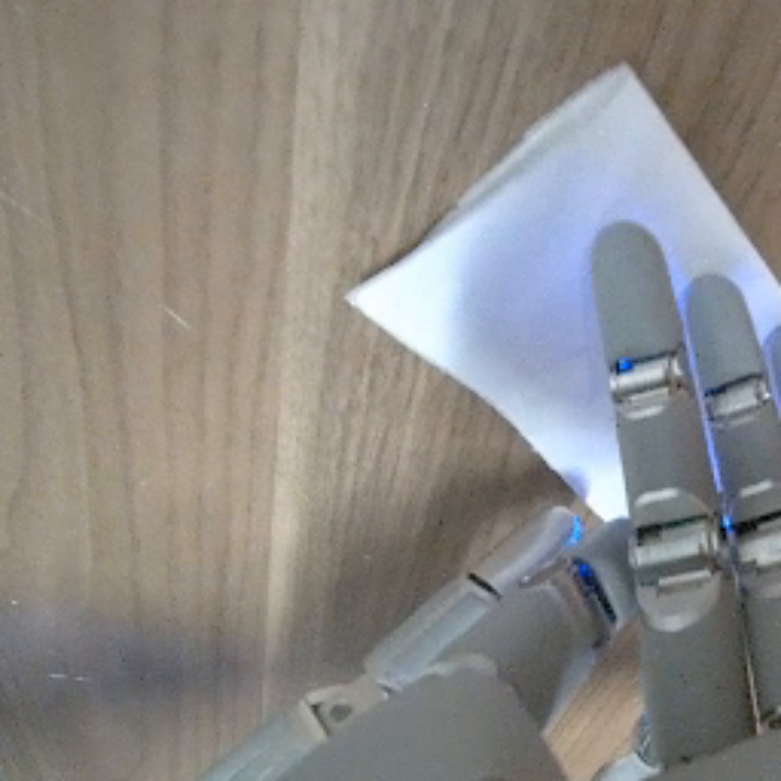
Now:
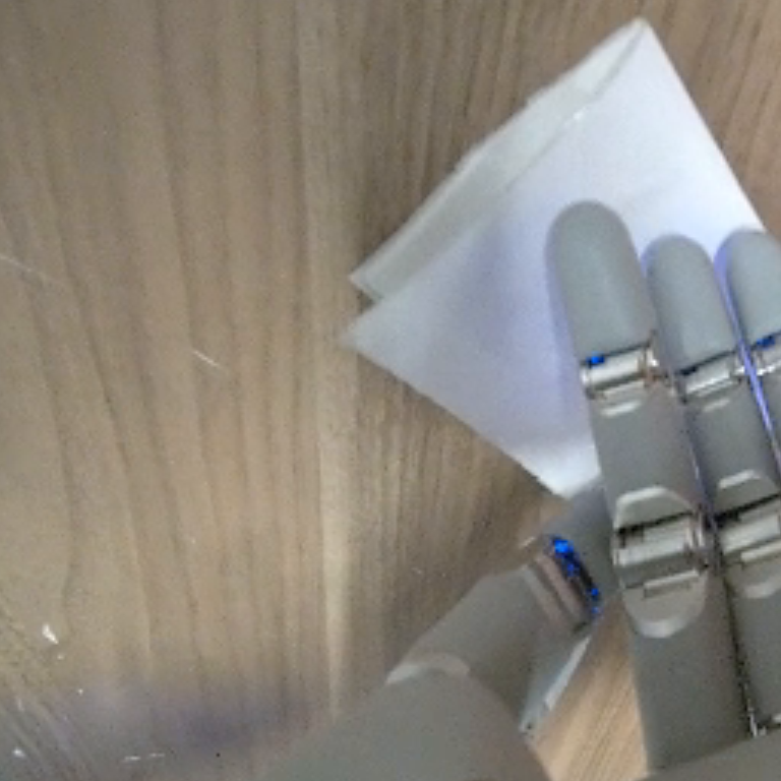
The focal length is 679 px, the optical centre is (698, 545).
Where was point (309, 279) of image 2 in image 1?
[286, 265]
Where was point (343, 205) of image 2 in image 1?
[327, 203]
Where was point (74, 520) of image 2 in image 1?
[28, 440]
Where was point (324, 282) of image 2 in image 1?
[301, 270]
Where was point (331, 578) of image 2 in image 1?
[277, 545]
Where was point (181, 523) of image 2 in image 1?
[134, 464]
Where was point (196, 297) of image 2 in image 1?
[173, 258]
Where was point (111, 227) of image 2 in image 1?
[97, 178]
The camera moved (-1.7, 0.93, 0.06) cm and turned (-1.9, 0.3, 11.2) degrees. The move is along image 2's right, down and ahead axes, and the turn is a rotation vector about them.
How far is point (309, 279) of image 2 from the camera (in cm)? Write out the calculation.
Same point in image 1: (286, 265)
Lens distortion: small, but non-square pixels can throw off triangulation
Depth by eye: about 14.3 cm
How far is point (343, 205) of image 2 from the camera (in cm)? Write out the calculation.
Same point in image 1: (327, 203)
Lens distortion: small, but non-square pixels can throw off triangulation
Depth by eye: about 13.4 cm
